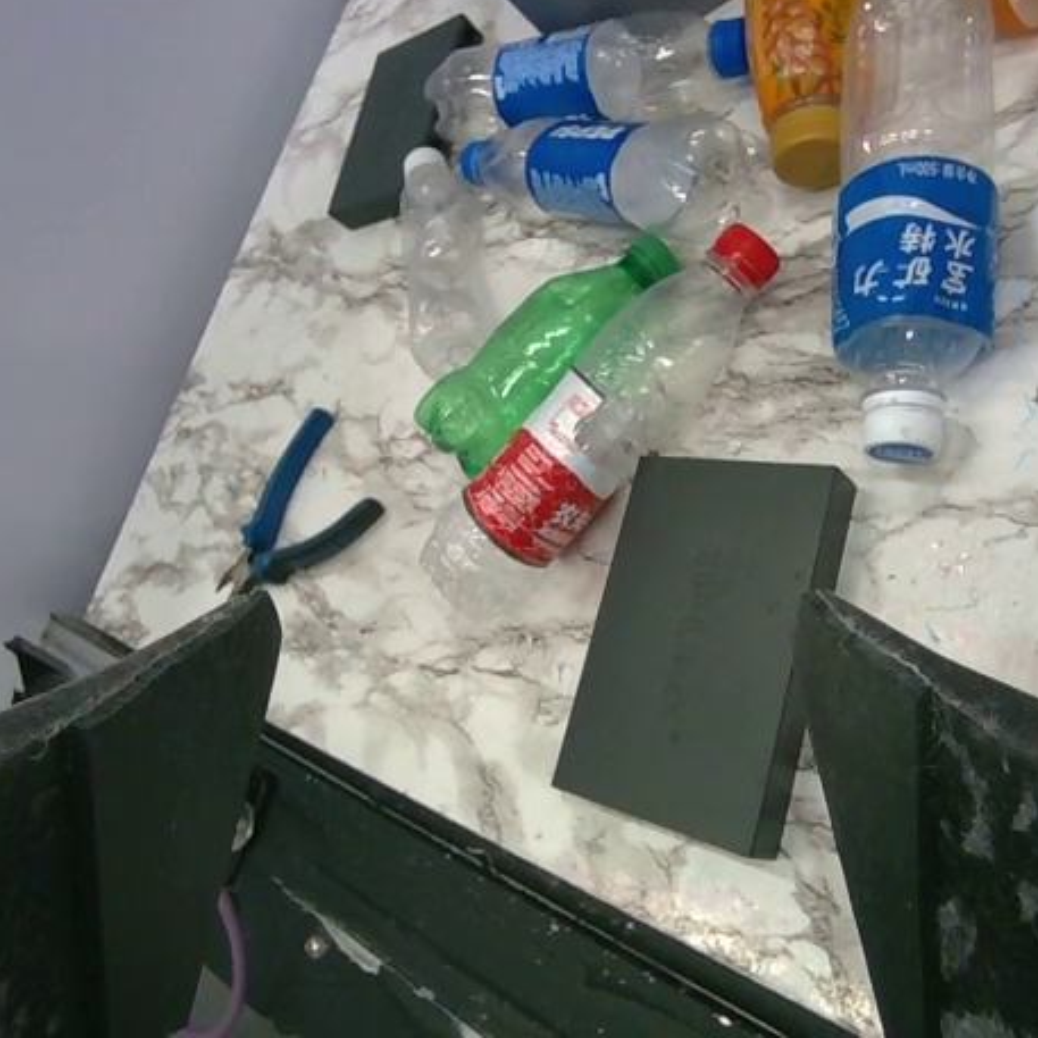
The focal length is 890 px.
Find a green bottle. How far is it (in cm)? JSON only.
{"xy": [475, 407], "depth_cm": 45.4}
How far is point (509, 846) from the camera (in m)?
0.43
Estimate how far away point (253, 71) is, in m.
0.87
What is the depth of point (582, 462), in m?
0.41
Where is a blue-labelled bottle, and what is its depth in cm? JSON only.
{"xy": [918, 196], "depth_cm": 34.4}
